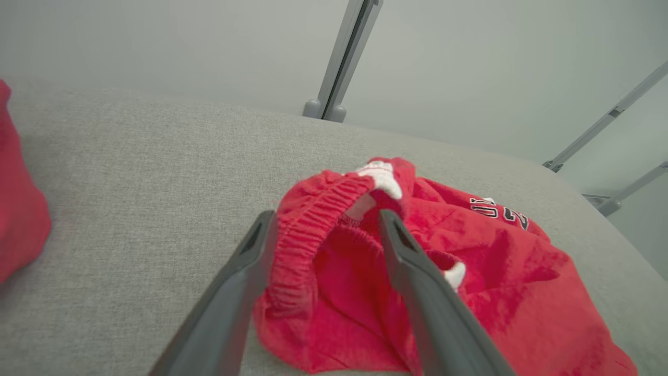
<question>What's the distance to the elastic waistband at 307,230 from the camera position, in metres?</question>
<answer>0.114 m.</answer>
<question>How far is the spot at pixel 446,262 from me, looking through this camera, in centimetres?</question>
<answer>Looks like 15.6 cm.</answer>
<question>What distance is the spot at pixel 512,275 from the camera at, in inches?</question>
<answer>The spot at pixel 512,275 sits about 7.4 in away.</answer>
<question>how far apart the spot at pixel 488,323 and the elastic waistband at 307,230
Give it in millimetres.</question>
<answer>Somewhere around 139 mm.</answer>
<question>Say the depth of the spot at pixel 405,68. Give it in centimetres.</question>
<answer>Its depth is about 62.3 cm.</answer>
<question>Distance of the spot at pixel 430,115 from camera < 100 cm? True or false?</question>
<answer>True</answer>
